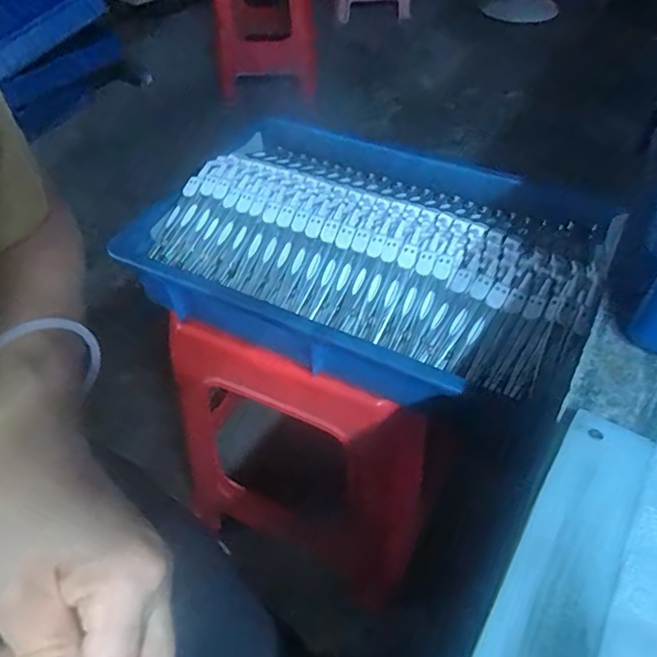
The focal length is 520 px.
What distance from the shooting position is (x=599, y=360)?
271 millimetres

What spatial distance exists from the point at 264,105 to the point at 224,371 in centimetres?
136.4

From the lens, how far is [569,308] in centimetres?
41.1

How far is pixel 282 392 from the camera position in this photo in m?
0.51

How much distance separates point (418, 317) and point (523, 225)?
0.593 feet

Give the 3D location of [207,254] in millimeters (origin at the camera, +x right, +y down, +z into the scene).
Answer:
(-117, -72, 498)

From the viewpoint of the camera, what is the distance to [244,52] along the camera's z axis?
5.619ft

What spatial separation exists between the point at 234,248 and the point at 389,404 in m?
0.21

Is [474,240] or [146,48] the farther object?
[146,48]

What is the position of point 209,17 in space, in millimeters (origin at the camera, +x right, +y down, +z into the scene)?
(-374, -977, 1619)

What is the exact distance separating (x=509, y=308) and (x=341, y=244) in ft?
0.52

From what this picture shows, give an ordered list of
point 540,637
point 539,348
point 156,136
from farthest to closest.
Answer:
1. point 156,136
2. point 539,348
3. point 540,637

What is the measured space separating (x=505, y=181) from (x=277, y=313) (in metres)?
0.29

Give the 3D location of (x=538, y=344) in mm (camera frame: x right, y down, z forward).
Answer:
(169, 13, 414)

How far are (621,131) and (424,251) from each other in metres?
0.49

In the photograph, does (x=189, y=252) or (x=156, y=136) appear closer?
(x=189, y=252)

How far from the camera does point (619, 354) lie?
0.897 ft

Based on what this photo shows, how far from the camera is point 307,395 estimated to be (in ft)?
1.61

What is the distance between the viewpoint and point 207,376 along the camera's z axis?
1.779 feet

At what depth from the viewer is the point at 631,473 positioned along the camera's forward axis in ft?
0.72

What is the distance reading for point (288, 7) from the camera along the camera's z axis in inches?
61.99

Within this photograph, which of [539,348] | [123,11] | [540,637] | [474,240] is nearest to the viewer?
[540,637]
